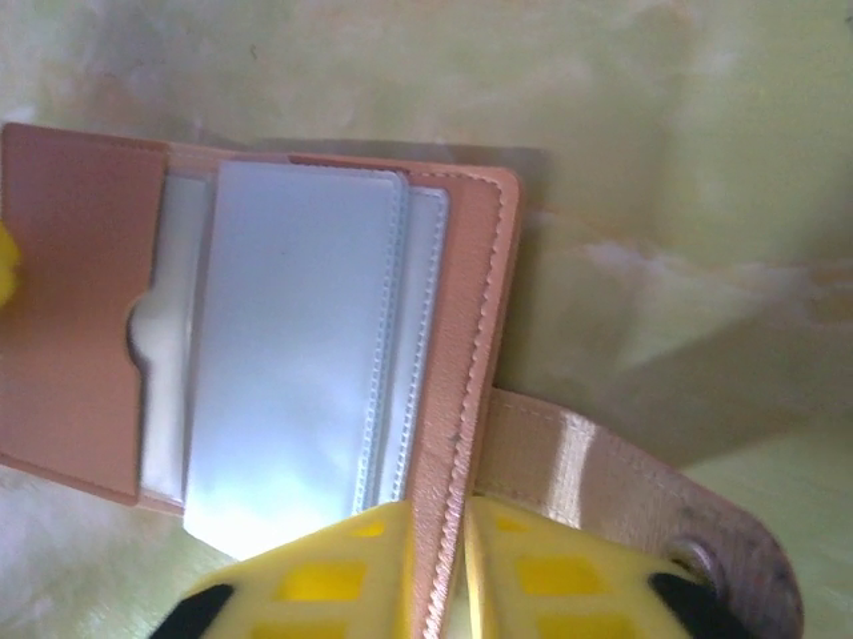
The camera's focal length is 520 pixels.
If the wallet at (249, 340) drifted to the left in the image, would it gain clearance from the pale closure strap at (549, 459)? yes
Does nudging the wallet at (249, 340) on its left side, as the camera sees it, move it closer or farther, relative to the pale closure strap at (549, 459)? closer
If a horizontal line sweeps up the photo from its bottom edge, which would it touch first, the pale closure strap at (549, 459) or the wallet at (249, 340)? the pale closure strap
